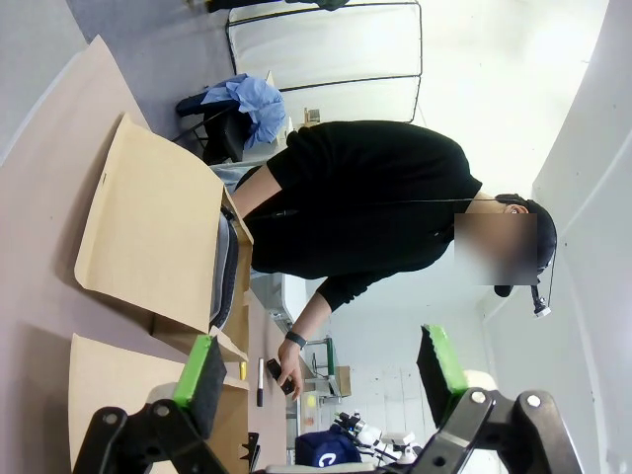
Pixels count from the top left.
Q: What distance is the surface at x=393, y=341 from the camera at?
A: 3.72 meters
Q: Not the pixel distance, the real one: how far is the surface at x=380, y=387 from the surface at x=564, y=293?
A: 2.01 meters
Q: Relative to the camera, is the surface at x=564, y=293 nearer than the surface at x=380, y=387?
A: yes
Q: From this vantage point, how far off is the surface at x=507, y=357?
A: 3.38 meters
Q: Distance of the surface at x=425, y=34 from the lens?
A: 2.32 meters
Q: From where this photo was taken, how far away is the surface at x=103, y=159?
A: 0.35 meters
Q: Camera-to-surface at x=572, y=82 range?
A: 2.31 meters
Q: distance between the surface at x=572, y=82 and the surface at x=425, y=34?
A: 1.41 meters
